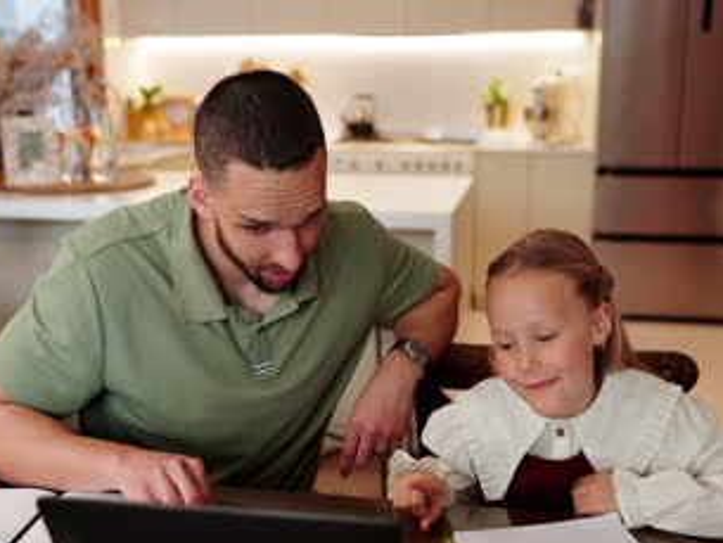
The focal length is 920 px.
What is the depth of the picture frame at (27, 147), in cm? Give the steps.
Endpoints: (30, 116), (30, 187)
True span ≈ 22.9 cm
Span in the image = 187 − 116 = 71 px
Depth = focal length × true span ÷ span in the image = 920 × 22.9 ÷ 71 = 296.7 cm
